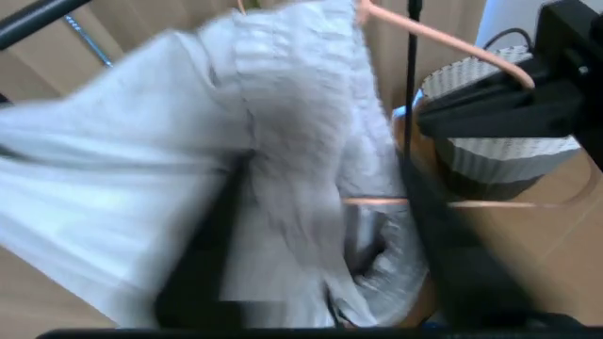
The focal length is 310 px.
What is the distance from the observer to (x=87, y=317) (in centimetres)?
98.3

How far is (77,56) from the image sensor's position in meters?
0.532

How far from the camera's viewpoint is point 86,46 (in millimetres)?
529

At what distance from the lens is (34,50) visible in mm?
495

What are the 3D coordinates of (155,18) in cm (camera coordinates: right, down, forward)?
(-26.5, -28.2, 56.5)

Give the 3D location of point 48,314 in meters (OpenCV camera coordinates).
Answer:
(-0.729, 0.421, 0.886)

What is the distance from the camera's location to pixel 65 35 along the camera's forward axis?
0.504 meters

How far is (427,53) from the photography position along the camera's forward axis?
3.768 feet

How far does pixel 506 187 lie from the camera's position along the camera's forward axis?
3.809ft

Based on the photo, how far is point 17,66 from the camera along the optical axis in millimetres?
496

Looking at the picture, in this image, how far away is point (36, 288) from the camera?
0.799 m
